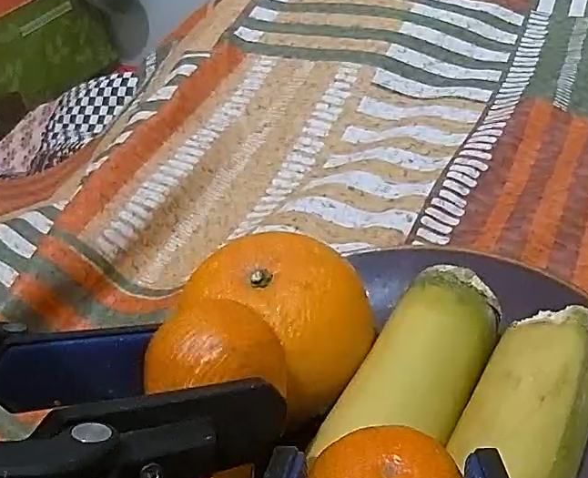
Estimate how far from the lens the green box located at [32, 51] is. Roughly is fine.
129 cm.
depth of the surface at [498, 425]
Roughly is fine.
13 cm.
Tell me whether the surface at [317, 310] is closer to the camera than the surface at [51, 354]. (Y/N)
N.
